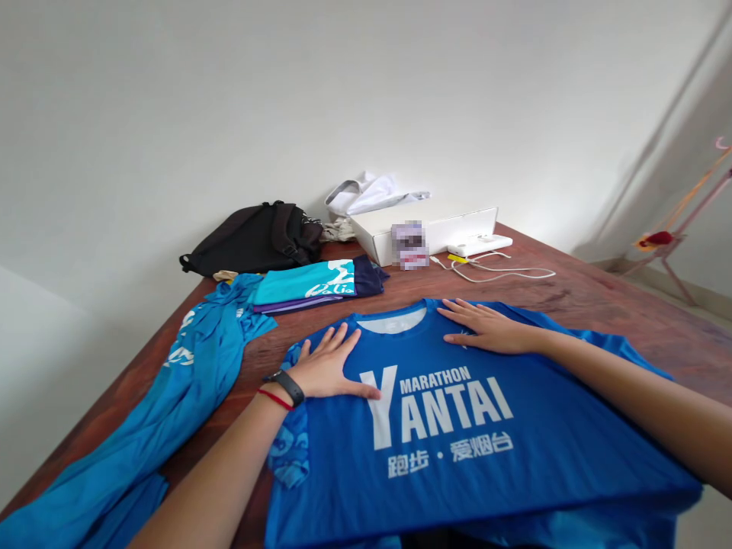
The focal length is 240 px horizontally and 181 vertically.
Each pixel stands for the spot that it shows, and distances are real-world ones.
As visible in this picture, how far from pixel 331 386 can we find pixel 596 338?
0.402m

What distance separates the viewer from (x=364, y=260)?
64.3 cm

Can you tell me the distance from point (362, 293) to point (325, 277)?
105 millimetres

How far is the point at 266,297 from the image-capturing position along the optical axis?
52.3 cm

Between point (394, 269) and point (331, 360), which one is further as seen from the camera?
point (394, 269)

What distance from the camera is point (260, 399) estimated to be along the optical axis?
28.5cm

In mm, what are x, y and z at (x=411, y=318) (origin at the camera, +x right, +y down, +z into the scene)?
(87, 110, 457)

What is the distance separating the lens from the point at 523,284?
0.500 meters

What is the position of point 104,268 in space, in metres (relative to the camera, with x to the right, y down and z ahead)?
(-1.310, -0.039, 1.135)

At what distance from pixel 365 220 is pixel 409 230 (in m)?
0.174

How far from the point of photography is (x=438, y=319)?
1.459 feet

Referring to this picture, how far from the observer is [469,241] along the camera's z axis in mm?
624

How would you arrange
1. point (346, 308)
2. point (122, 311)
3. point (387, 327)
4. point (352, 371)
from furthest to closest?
point (122, 311) > point (346, 308) > point (387, 327) > point (352, 371)

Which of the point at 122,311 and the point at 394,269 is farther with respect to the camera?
the point at 122,311

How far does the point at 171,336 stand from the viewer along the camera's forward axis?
0.527 metres

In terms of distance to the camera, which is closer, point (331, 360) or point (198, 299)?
point (331, 360)

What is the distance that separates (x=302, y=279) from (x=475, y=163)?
83.5 cm

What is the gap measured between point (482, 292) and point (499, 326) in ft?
0.509

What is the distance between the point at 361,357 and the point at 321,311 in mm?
174

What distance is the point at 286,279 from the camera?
0.572 meters

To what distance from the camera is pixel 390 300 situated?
0.508 m

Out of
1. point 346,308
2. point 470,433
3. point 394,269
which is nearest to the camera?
point 470,433

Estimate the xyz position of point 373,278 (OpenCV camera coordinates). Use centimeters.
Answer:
(1.9, 1.2, 57.3)
